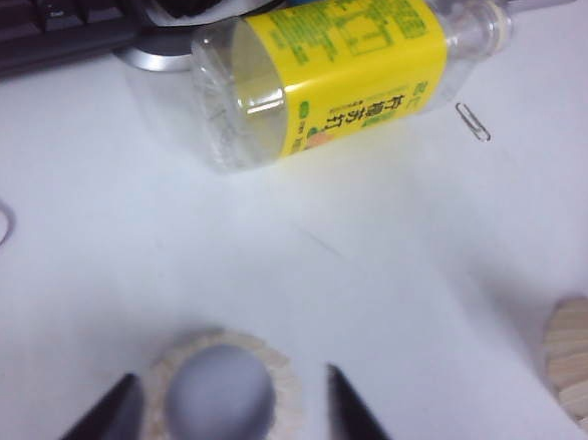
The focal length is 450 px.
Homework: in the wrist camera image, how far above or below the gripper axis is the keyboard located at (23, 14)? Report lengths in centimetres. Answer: Up 5.2 cm.
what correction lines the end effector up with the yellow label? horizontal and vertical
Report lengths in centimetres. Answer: Right 4.3 cm; up 3.9 cm.
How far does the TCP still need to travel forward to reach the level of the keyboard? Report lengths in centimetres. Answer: 16.5 cm.
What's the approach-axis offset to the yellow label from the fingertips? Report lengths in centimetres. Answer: 13.5 cm.
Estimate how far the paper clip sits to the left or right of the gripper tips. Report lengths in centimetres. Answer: Right 11.7 cm.
